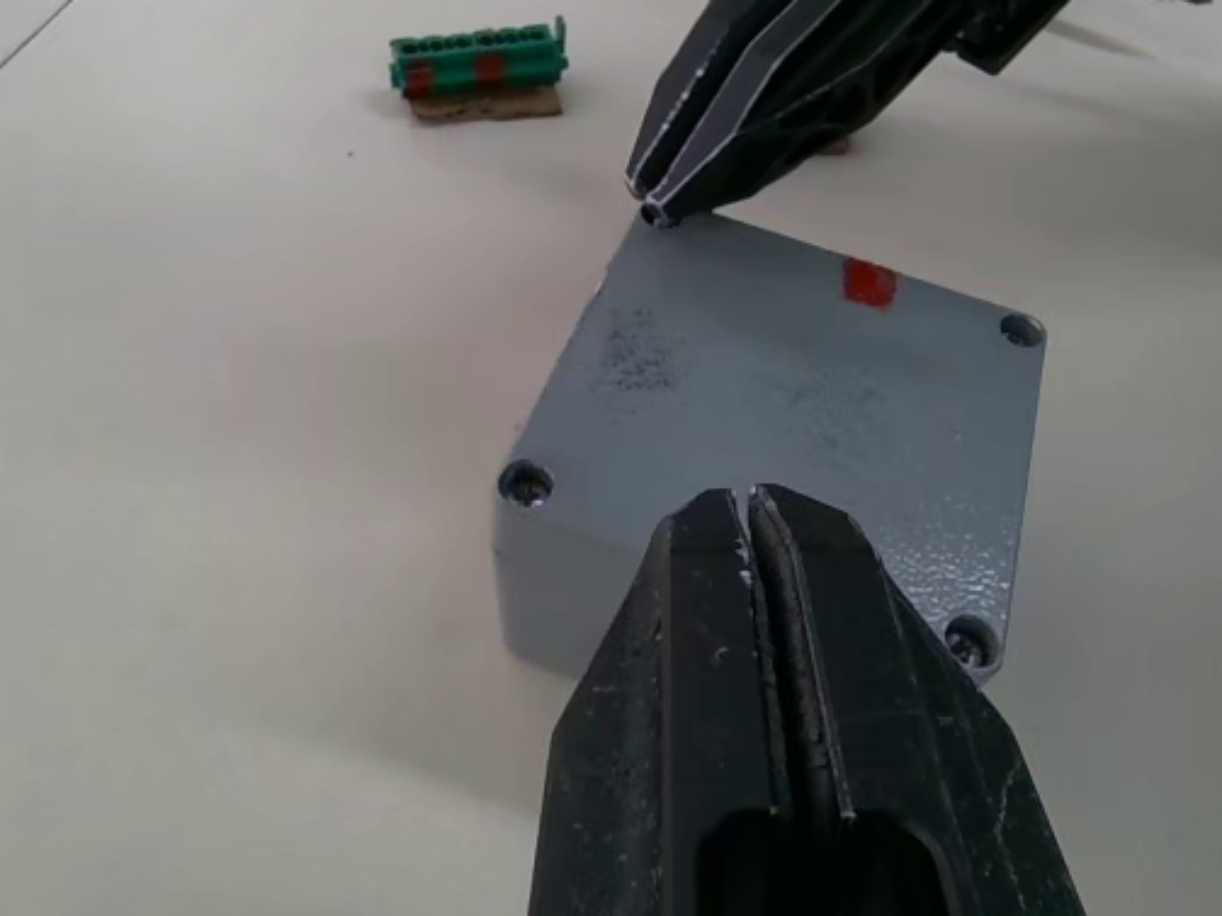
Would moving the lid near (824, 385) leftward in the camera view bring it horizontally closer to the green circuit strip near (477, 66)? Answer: Yes.
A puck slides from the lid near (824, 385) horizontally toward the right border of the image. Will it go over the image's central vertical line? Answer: No.
